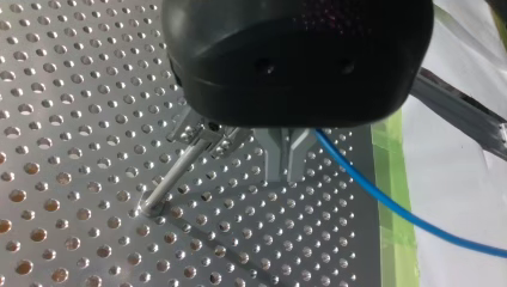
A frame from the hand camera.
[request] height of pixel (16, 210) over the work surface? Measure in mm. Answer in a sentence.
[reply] Its height is 0 mm.
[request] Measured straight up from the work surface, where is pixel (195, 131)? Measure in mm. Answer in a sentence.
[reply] It's 118 mm up.
